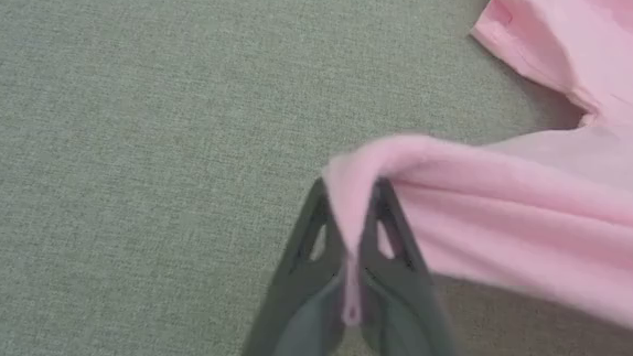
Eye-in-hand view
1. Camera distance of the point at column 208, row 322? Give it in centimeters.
Approximately 21.3 cm.
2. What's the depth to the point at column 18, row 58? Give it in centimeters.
Close to 26.7 cm.
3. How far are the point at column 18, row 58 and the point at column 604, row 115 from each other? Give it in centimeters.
Looks like 29.9 cm.
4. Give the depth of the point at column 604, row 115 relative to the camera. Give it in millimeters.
Depth: 281 mm.
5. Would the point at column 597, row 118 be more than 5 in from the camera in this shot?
yes
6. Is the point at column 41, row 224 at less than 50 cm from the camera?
yes
